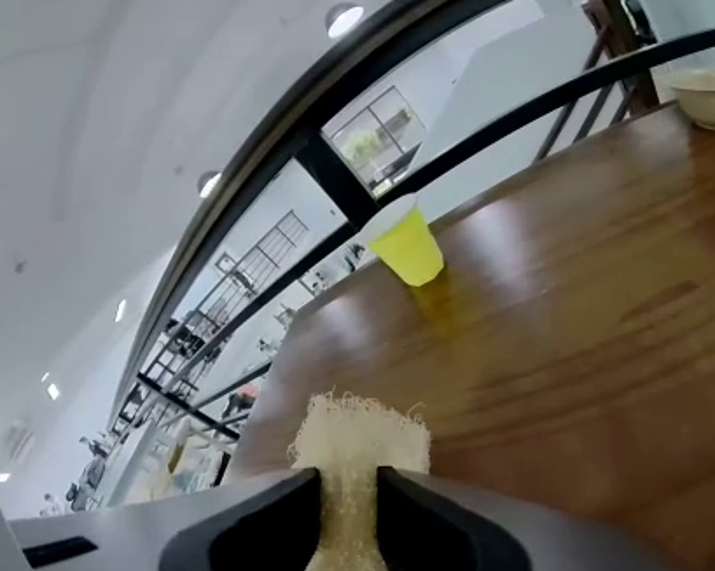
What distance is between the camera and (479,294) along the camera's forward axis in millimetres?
217

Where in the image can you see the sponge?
(354, 482)

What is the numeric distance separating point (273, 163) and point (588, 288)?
1.507 feet

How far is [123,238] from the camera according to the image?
124.59 inches

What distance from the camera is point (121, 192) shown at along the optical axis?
285.4 centimetres

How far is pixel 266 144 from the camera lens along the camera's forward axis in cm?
40.9

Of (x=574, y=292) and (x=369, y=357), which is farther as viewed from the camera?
(x=369, y=357)

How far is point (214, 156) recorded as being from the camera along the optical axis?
3.835 m

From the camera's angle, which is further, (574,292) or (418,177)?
(418,177)

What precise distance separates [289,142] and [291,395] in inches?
15.18

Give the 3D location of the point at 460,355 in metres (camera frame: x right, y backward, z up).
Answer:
(0.077, -0.183, -0.049)

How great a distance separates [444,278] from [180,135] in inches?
175.22

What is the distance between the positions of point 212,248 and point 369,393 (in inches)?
20.14

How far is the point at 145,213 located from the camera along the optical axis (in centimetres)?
334.0

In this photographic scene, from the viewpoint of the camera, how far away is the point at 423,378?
19.0 centimetres

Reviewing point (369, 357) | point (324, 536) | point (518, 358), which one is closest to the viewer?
point (324, 536)

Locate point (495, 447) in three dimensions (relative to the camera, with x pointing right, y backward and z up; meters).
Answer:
(0.078, -0.118, -0.086)

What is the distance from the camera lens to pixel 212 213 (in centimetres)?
48.9
